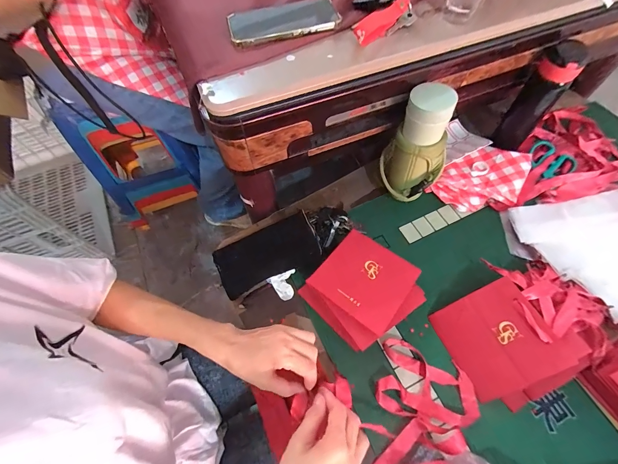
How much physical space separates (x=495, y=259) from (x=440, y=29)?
40.3 cm

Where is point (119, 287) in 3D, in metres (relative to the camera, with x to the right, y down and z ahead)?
(-0.255, 0.074, 0.390)

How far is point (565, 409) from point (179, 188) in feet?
3.741

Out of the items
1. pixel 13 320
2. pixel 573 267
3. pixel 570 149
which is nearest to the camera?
pixel 13 320

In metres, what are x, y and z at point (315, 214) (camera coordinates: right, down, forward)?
(0.014, -0.036, 0.590)

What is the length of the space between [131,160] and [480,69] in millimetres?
1326

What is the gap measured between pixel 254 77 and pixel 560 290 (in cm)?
55.7

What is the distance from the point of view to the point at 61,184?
4.116 ft

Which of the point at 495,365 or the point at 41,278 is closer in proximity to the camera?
the point at 41,278

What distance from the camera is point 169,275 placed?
1.060m

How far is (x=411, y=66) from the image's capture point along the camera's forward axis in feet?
1.389

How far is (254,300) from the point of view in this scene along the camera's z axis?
0.534 meters

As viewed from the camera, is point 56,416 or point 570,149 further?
point 570,149

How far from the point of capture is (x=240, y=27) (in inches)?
18.45

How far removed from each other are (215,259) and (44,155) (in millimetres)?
1367

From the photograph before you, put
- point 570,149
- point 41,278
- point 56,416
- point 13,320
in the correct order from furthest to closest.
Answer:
point 570,149, point 41,278, point 13,320, point 56,416

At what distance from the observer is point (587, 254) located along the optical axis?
1.690 ft

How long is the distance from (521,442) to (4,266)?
67.6cm

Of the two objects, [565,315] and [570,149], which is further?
[570,149]

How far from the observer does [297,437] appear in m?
0.326

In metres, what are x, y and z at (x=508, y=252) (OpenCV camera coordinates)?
(0.371, 0.038, 0.542)

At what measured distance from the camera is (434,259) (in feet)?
1.801

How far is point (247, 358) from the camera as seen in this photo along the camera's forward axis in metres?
0.356
